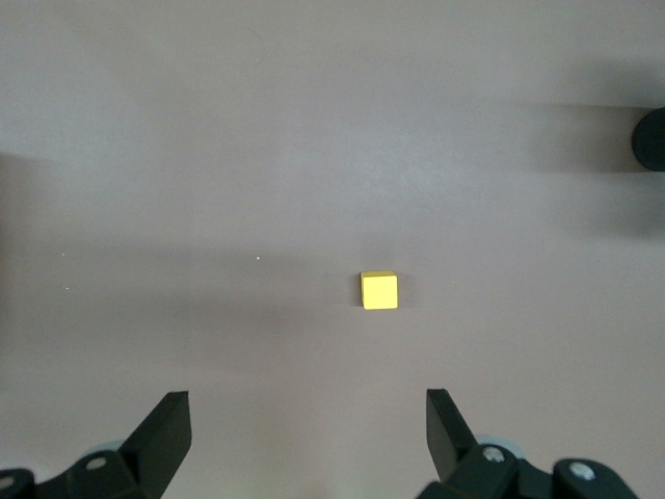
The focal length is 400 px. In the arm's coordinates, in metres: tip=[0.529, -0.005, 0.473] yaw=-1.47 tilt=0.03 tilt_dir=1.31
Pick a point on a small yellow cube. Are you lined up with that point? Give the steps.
Small yellow cube: pixel (377, 283)
Spot straight below the gripper: (332, 256)
Error right in the picture ≈ 0.067 m
Error up in the picture ≈ -0.035 m
Picture right, in the arm's axes = (cos(yaw), sin(yaw)) = (cos(-1.47), sin(-1.47)) = (0.101, -0.995)
Picture up, in the arm's axes = (-sin(yaw), cos(yaw)) = (0.995, 0.101)
Move = error right × picture right + error up × picture up = 0.067 × (0.101, -0.995) + (-0.035) × (0.995, 0.101) = (-0.028, -0.070) m
New position = tip + move = (0.529, -0.005) + (-0.028, -0.070) = (0.501, -0.075) m
Length of the move = √((-0.028)² + (-0.070)²) = 0.075 m
Lined up (within 0.02 m)? 0.075 ≥ 0.02, so no
